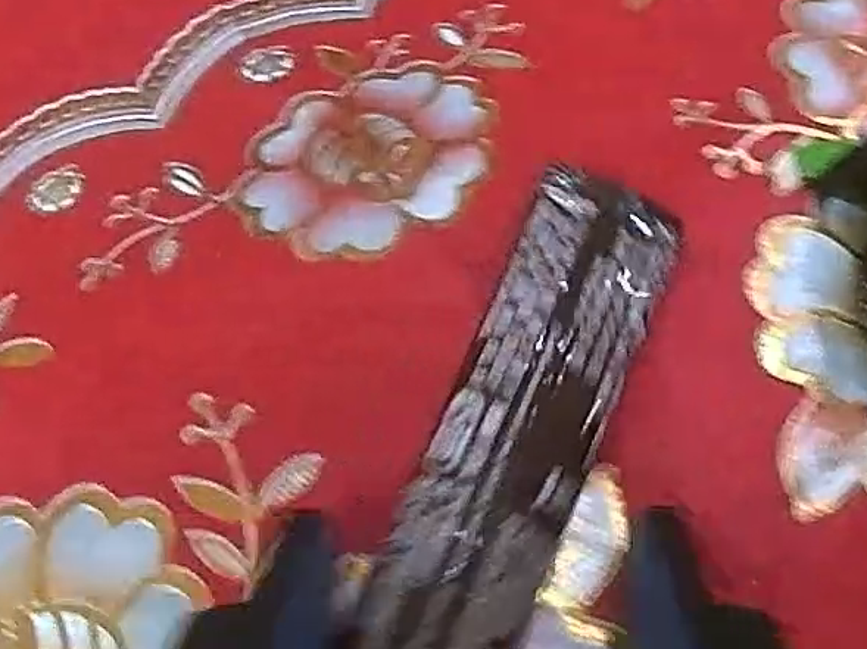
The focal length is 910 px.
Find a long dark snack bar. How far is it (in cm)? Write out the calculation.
Location: (482, 518)
Edges: (421, 463), (564, 522)
Span in the image = sqrt((564 - 421)^2 + (522 - 463)^2) = 155 px
True span ≈ 2.2 cm
Distance from the camera = focal length * true span / span in the image = 910 * 2.2 / 155 = 12.9 cm
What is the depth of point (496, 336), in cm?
13.7
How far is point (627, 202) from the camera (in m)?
0.152
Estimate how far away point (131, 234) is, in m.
0.156
